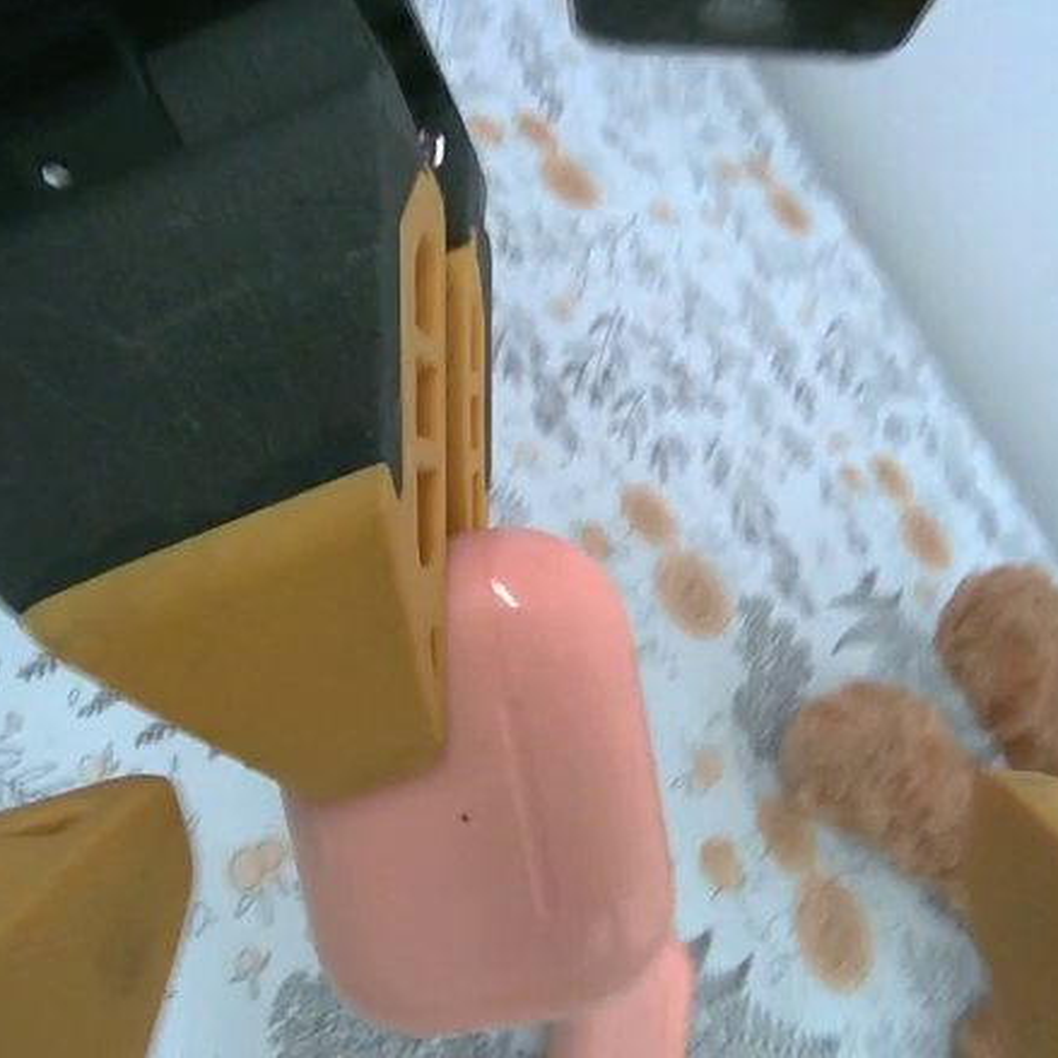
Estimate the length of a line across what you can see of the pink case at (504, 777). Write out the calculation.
Actual size: about 4.2 cm
Opposite edges: (290, 815), (649, 753)
Size in the image = sqrt((649 - 290)^2 + (815 - 753)^2) = 364 px
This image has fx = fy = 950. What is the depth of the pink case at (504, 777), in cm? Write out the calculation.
Depth = focal length * actual size / size in the image = 950 * 4.2 / 364 = 11.0 cm
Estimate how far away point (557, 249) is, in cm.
51.5
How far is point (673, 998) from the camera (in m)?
0.300
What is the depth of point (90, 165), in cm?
8.6
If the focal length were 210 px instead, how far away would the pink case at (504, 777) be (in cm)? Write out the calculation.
Depth = focal length * actual size / size in the image = 210 * 4.2 / 364 = 2.4 cm
